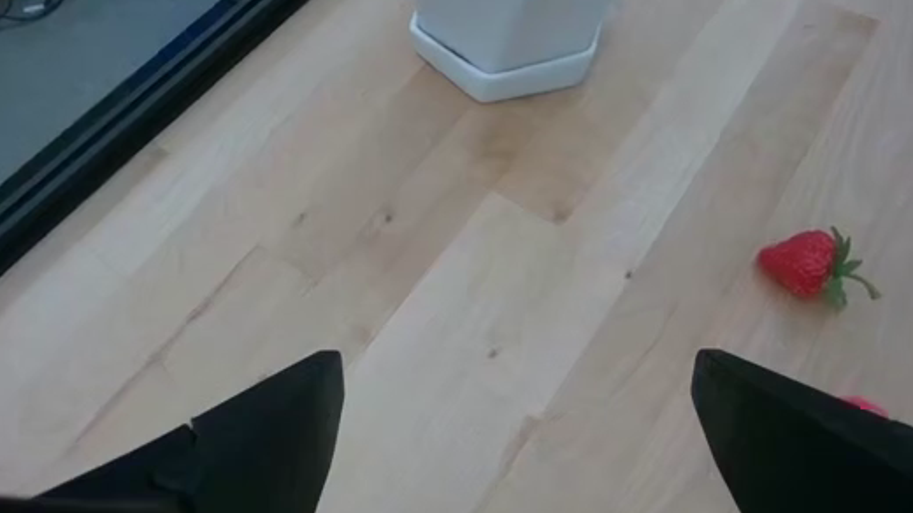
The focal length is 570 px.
Operator: If the left half of the photo were blacked out, could you still see the small red strawberry @ 808,264?
A. yes
B. no
Robot: A. yes
Operator: Which sideways error, left or right from the camera's view, does the small red strawberry @ 808,264 have when the gripper is the reference?
A. left
B. right
Robot: B. right
